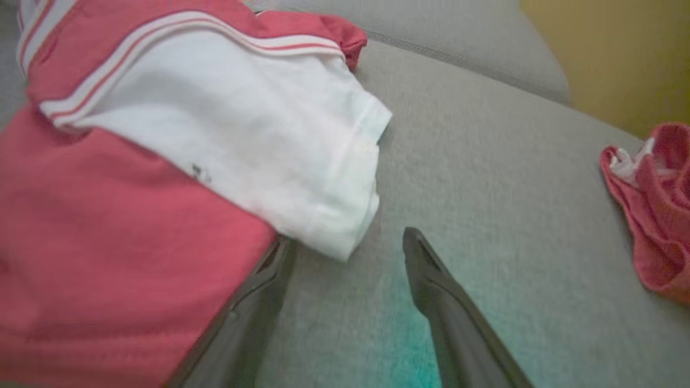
What's the range from the camera to the spot at pixel x=527, y=90?
=> Approximately 16.4 inches
Which has the larger depth value, the spot at pixel x=378, y=295 or the spot at pixel x=316, y=110?
=> The spot at pixel x=316, y=110
Looking at this photo, what's the depth of the spot at pixel x=547, y=215?
=> Approximately 5.8 inches
The spot at pixel x=156, y=329 or the spot at pixel x=392, y=365: which one is nearer the camera?
=> The spot at pixel x=156, y=329
Is the spot at pixel x=145, y=36 nearer than 10 inches to the camera or not?
=> Yes
Now find how far the spot at pixel x=145, y=36 is from the spot at pixel x=547, y=215.
=> Approximately 8.4 inches
